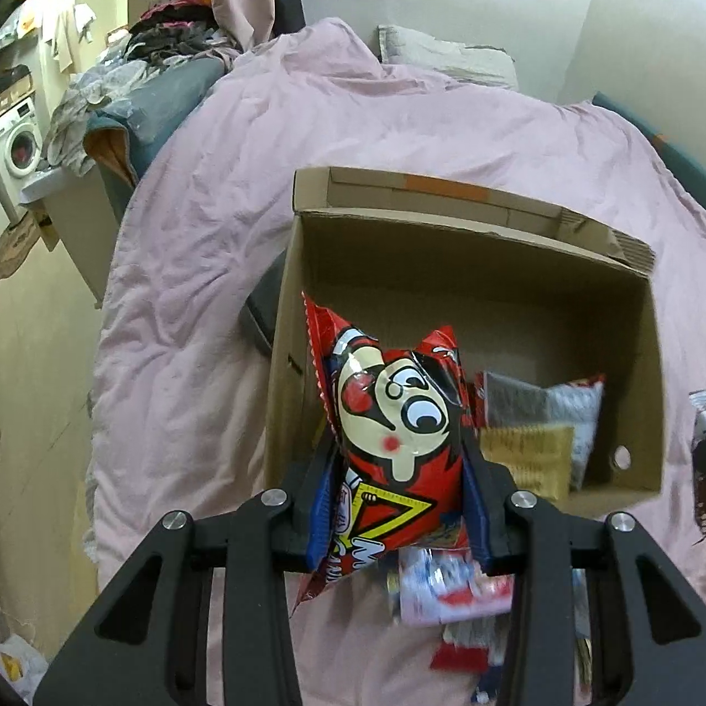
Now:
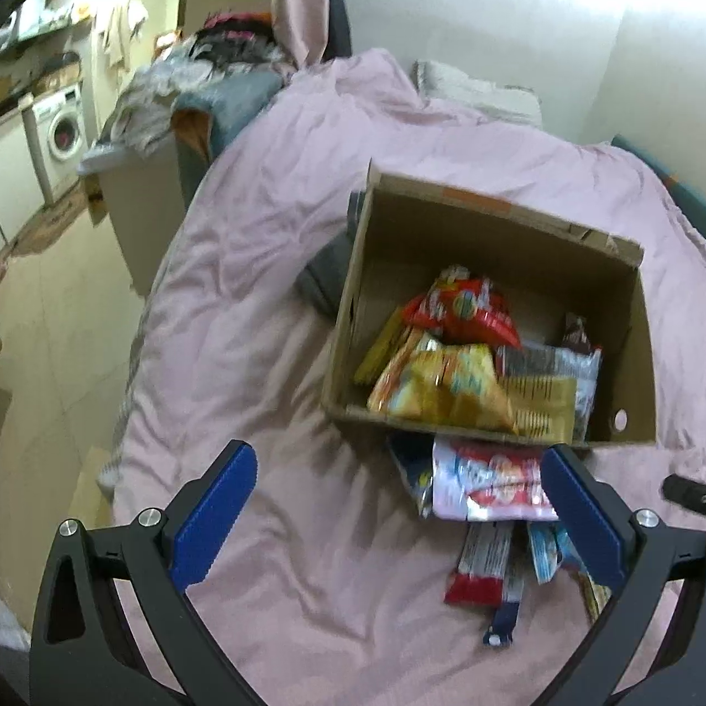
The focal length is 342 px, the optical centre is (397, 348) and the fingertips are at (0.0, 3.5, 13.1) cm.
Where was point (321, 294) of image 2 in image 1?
[264, 336]
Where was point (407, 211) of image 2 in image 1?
[350, 231]
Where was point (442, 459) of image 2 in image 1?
[409, 563]
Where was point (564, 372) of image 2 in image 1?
[558, 417]
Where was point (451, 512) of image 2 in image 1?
[422, 618]
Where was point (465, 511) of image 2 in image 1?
[438, 614]
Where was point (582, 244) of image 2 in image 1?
[580, 254]
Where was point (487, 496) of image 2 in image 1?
[463, 595]
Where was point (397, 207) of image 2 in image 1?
[337, 229]
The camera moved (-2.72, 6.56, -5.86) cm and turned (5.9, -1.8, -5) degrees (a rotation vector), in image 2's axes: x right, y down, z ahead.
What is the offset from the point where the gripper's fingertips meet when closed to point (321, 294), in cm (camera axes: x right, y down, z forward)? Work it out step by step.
Match in image 1: (264, 336)
Lens distortion: small
Without the rotation = (264, 336) rotated by (-5.9, 1.8, 5) degrees = (276, 360)
Disparity in y = 360 − 294 = 66 px
Pixels from centre = 360 − 348 = 12 px
Depth = (focal length × move down − pixels from centre × move ahead) / disparity = (342 × 6.56 − 12 × (-5.86)) / 66 = (2243.52 − (-70.32)) / 66 = 2313.84 / 66 = 35.1 cm
Right of the camera ≈ -8.0 cm
Down from the camera ≈ -5.7 cm
Offset = (right, down, depth) − fingertips = (-8.0, -5.7, 35.1) − (0.0, 3.5, 13.1) = (-8.0, -9.2, 22.0) cm
Between the fingers? no
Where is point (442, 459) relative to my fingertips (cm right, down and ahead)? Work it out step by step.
Match in image 1: (409, 563)
Lens distortion: too large to triangulate
Estimated depth ≈ 20.8 cm
Right of the camera ≈ 2.8 cm
Down from the camera ≈ 7.0 cm
Offset = (right, down, depth) − fingertips = (2.8, 7.0, 20.8) − (0.0, 3.5, 13.1) = (2.8, 3.5, 7.7) cm
Between the fingers? no
